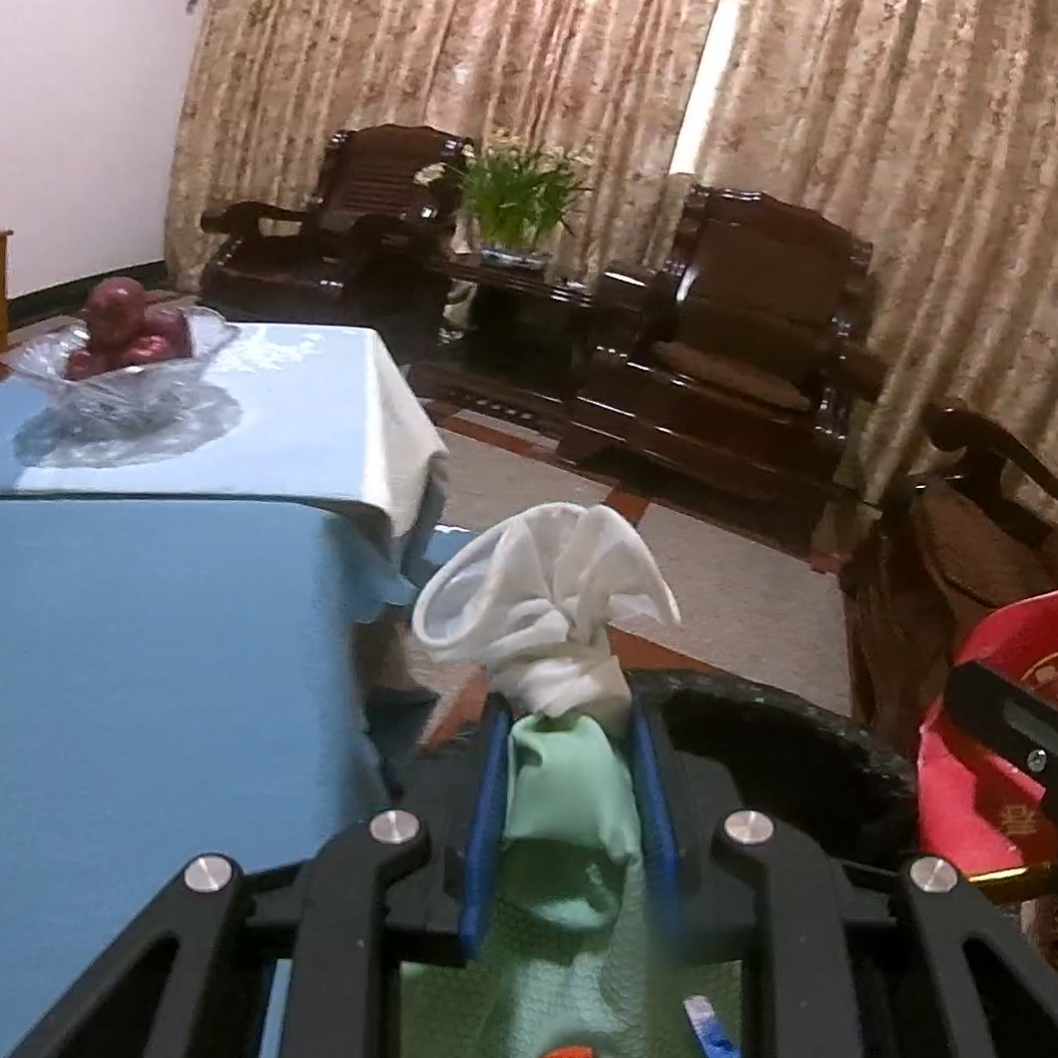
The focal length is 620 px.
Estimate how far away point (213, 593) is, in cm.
36.2
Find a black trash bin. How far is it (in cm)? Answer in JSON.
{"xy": [808, 738], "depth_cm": 34.9}
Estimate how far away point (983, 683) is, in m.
0.129
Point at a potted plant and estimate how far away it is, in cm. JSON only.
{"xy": [518, 198], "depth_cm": 171.4}
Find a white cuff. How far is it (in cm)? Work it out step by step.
Pixel: (542, 589)
Endpoints: (498, 692), (610, 508)
Span in the image = sqrt((610 - 498)**2 + (692 - 508)**2) = 215 px
Real span ~ 4.3 cm
Distance from the camera = focal length * real span / span in the image = 620 * 4.3 / 215 = 12.4 cm
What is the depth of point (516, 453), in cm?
184.9
